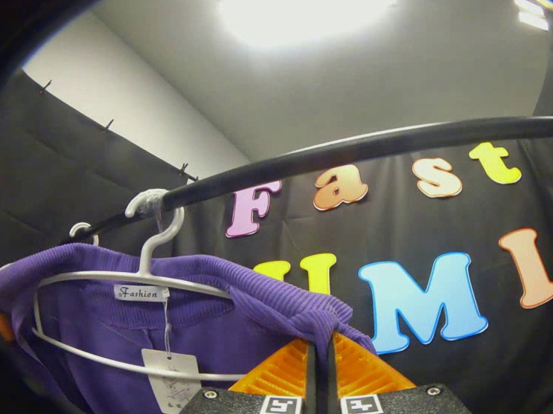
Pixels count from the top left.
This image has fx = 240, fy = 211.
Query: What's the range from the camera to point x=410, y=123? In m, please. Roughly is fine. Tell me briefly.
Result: Looking through the camera, point x=410, y=123 is about 2.1 meters away.
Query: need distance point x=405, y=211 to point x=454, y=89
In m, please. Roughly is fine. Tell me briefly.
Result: The 3D distance between point x=405, y=211 and point x=454, y=89 comes to 1.9 meters.
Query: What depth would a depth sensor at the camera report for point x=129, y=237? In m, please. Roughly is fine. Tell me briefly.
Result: The scene depth at point x=129, y=237 is 0.9 meters.
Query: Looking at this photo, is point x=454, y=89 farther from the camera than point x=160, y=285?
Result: Yep
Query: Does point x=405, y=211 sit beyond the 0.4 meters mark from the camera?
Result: Yep
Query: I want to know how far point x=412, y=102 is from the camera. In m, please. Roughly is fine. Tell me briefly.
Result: The camera is separated from point x=412, y=102 by 1.8 meters.
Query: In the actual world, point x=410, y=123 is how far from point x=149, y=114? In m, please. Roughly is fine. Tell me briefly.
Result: From point x=410, y=123 to point x=149, y=114 it is 2.6 meters.
